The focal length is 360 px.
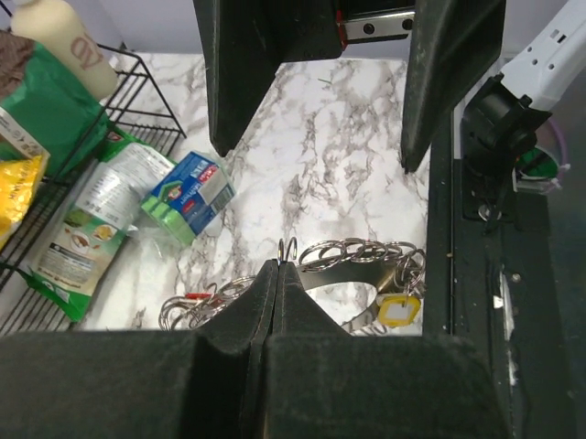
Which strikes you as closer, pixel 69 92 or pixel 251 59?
pixel 251 59

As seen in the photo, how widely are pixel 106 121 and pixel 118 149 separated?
0.147 ft

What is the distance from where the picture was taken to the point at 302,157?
1.991 ft

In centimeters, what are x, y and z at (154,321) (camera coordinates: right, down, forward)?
(-19.6, 13.6, 49.6)

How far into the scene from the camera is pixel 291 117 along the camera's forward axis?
65.6 centimetres

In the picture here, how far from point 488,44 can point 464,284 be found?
0.384m

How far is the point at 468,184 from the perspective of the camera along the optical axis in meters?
0.539

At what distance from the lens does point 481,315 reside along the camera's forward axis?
45.1cm

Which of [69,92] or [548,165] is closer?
[69,92]

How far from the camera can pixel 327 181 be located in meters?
0.577

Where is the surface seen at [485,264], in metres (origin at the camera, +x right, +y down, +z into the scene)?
(0.257, 0.055, 0.481)

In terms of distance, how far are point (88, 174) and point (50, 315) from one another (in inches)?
8.42

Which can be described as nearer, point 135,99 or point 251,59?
point 251,59

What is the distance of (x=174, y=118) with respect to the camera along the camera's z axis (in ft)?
2.025

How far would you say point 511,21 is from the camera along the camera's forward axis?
0.647 m

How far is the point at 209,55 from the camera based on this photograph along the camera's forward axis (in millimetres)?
164

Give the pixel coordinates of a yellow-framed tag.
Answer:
(396, 311)

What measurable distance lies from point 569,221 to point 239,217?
1.559 feet
